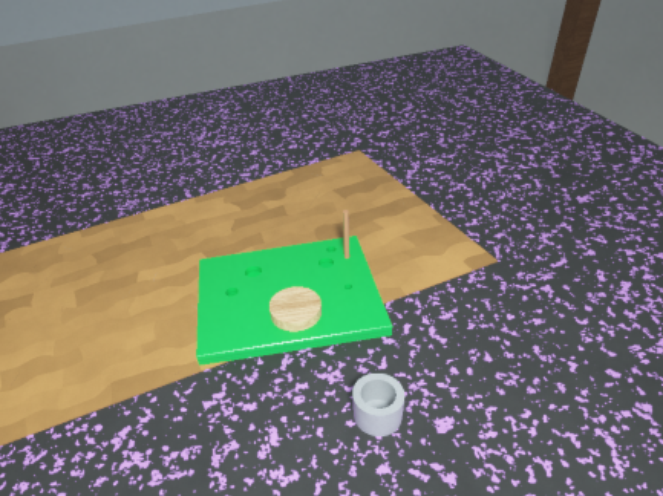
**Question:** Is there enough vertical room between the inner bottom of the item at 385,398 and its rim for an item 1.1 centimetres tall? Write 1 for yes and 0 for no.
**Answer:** 1

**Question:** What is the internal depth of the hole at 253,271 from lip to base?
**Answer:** 0.6 centimetres

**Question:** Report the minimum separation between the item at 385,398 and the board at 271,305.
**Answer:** 4.7 centimetres

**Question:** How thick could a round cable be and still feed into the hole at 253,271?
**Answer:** 1.4 centimetres

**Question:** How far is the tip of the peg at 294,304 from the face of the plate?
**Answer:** 0.8 centimetres

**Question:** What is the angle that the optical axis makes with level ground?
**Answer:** 37 degrees

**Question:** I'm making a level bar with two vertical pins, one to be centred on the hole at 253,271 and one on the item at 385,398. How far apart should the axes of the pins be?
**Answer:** 16.0 centimetres

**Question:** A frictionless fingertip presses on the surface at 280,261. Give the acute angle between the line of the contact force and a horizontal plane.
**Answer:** 90 degrees

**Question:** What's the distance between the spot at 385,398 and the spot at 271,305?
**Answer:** 10.6 centimetres

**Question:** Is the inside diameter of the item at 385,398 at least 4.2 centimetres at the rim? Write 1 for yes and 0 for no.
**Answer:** 0

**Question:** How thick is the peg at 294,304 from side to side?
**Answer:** 3.8 centimetres

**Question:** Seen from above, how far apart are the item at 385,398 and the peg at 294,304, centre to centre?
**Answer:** 9.8 centimetres

